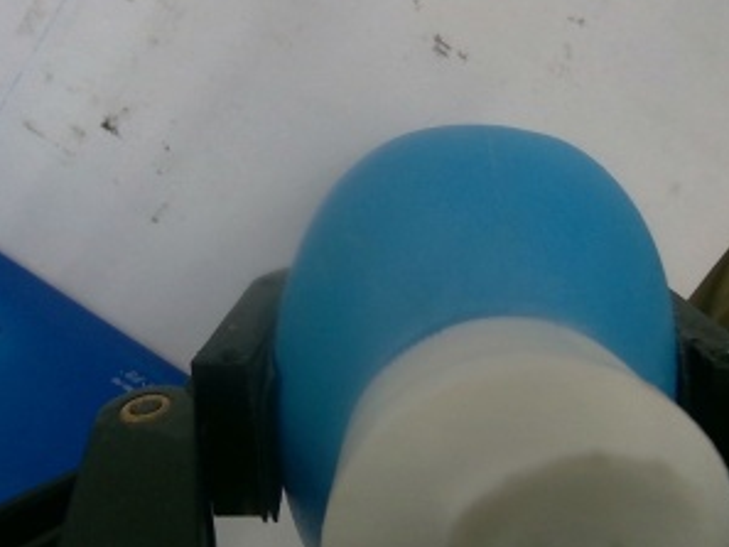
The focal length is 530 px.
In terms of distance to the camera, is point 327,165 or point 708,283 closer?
point 327,165

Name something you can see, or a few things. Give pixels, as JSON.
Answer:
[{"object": "bottle", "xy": [470, 256]}]

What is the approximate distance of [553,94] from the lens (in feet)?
0.746

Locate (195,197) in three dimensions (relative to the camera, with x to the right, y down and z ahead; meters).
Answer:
(-0.074, -0.033, 0.239)

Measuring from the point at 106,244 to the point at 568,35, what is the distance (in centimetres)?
22.2

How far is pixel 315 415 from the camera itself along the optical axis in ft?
0.261

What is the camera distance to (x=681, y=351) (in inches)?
3.33

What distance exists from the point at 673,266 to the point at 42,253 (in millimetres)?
288

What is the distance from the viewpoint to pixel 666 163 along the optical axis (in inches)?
9.14

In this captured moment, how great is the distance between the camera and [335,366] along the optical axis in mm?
79

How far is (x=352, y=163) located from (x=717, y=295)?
0.323 metres

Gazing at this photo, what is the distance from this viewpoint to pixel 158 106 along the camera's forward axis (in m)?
0.232

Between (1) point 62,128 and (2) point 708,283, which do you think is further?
(2) point 708,283

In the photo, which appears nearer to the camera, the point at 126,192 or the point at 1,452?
the point at 1,452

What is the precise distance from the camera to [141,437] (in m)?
0.068

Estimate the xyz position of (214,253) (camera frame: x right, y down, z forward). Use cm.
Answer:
(-6.7, -0.9, 24.3)

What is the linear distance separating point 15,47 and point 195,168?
3.37 inches

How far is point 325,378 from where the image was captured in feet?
0.260
